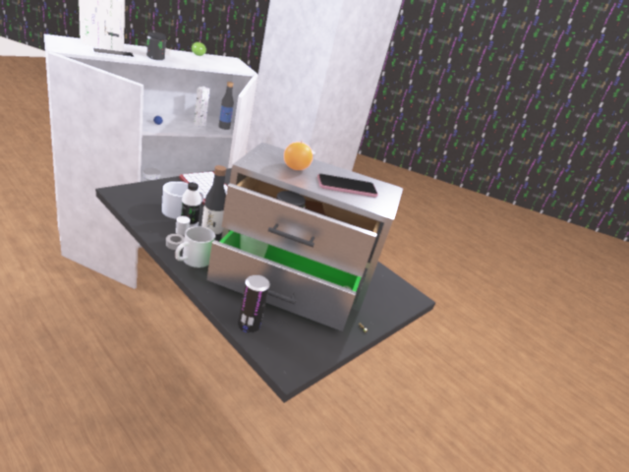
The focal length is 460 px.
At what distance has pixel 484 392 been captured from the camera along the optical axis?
2.09 meters

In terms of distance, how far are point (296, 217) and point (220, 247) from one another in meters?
0.20

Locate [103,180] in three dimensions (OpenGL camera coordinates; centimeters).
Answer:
(-87.6, 23.1, -190.7)

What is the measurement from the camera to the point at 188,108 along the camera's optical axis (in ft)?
7.79

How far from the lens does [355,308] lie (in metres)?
1.21

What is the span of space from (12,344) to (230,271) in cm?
116.9

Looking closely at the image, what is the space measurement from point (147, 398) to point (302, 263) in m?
0.86

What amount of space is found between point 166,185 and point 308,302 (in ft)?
1.99

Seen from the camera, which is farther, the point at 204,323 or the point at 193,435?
the point at 204,323

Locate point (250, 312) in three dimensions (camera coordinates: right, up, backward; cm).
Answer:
(-14.2, -16.9, -101.5)

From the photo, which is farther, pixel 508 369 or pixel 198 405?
pixel 508 369

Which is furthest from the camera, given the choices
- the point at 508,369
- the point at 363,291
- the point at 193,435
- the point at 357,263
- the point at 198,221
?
the point at 508,369

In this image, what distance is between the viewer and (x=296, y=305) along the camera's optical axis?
43.56 inches

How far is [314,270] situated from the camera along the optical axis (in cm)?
128.5

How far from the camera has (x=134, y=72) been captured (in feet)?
7.07

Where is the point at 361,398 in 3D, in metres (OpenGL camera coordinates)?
(0.193, -0.672, -1.897)

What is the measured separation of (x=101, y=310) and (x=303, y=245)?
1303mm

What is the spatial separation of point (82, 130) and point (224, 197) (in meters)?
0.95

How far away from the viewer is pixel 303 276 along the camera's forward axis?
1.06m

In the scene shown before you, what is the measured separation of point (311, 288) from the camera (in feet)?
3.52

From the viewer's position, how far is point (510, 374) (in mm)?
2233

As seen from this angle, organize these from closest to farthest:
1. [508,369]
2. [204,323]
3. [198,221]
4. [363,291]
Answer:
[363,291] → [198,221] → [204,323] → [508,369]

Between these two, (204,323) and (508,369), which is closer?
(204,323)
